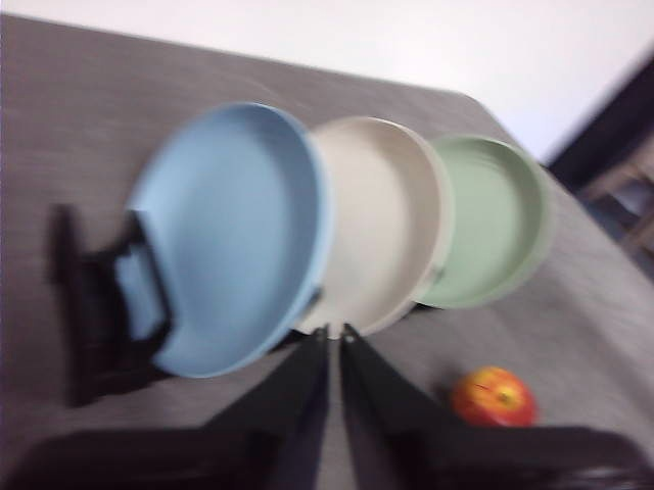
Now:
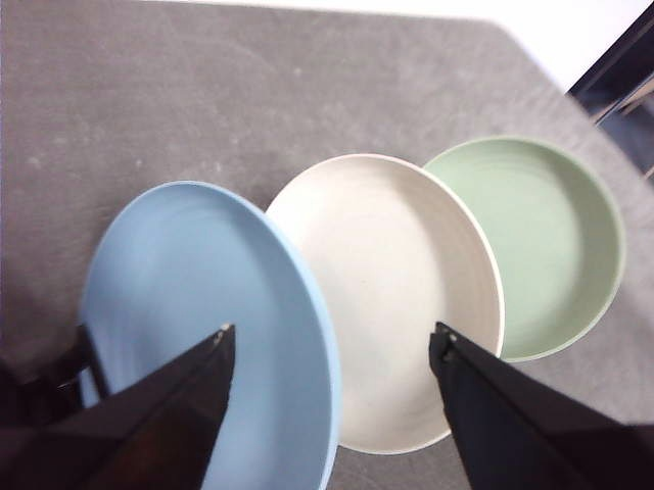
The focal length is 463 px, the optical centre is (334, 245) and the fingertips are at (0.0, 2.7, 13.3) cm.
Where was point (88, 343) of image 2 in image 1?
[139, 228]
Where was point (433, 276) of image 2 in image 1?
[403, 212]
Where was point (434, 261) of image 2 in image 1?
[405, 202]
